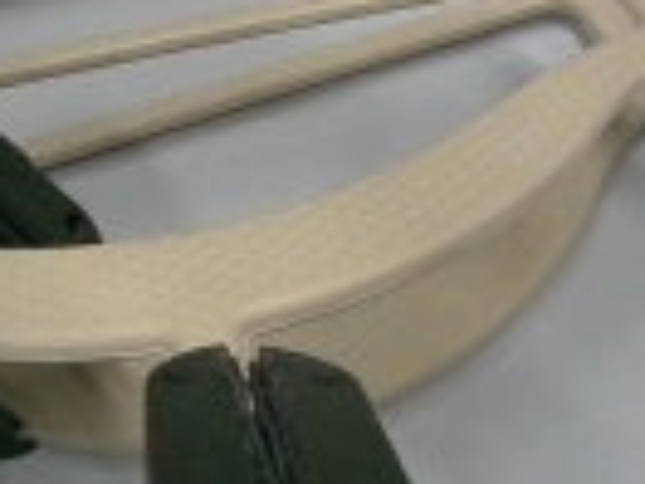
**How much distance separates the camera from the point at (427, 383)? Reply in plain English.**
The point at (427, 383) has a depth from the camera of 16.8 centimetres.

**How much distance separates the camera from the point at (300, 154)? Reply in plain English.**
The point at (300, 154) has a depth from the camera of 19.3 centimetres.

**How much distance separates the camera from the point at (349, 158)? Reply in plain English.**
The point at (349, 158) has a depth from the camera of 19.2 centimetres.

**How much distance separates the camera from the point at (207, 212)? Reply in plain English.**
The point at (207, 212) has a depth from the camera of 18.6 centimetres.

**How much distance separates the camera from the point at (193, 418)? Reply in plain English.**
The point at (193, 418) has a depth from the camera of 9.0 centimetres.

